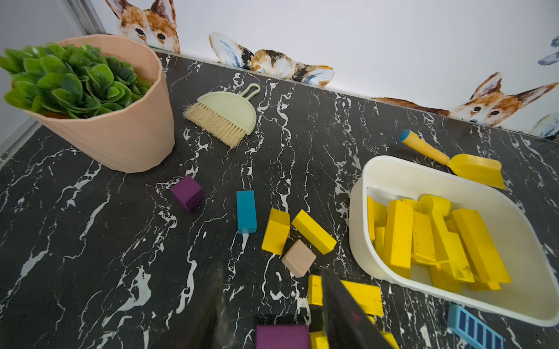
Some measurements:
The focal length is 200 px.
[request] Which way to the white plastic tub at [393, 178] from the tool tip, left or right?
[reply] right
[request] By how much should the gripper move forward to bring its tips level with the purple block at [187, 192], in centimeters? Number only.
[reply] 15.7
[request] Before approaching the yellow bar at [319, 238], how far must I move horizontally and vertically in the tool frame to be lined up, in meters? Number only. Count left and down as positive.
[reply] -0.060, 0.101
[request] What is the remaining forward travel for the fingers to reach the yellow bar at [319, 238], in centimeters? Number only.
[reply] 12.8
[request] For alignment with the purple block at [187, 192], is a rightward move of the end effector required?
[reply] No.
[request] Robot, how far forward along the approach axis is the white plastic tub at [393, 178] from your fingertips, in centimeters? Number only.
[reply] 21.2
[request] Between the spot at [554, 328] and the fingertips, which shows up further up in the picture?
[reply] The fingertips.
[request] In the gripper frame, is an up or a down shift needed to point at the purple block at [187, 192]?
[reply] down
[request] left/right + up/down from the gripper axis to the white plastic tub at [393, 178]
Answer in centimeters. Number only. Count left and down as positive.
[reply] -19.2, 6.5
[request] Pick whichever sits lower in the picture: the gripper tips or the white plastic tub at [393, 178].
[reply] The gripper tips.
